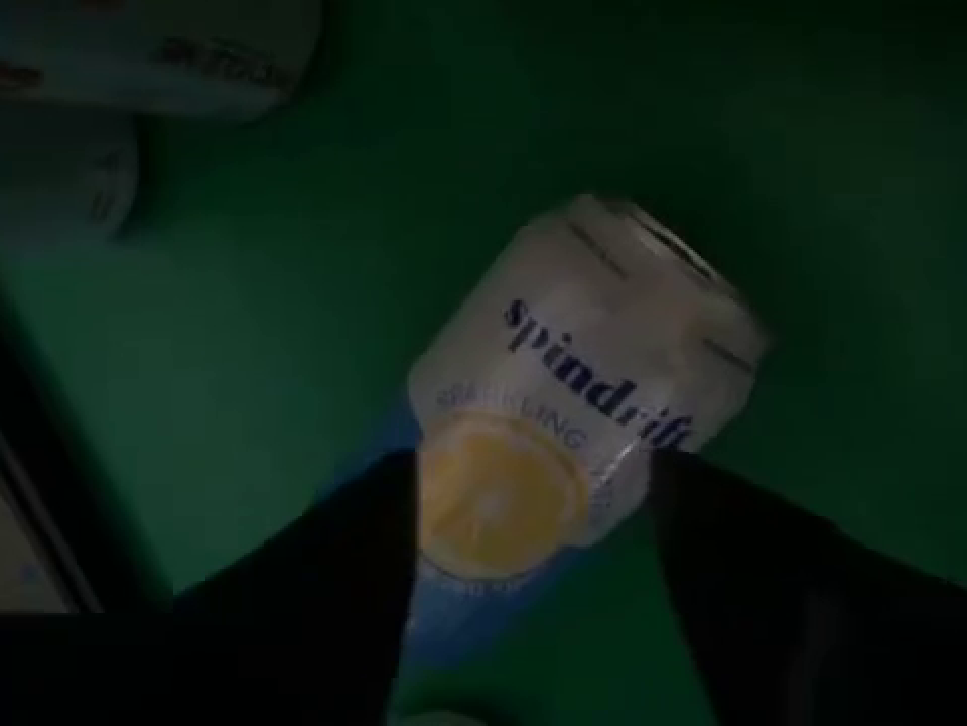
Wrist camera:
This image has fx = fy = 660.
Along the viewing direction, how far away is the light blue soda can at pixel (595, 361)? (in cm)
13.5
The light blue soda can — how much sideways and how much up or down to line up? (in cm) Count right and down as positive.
[1.6, -1.1]
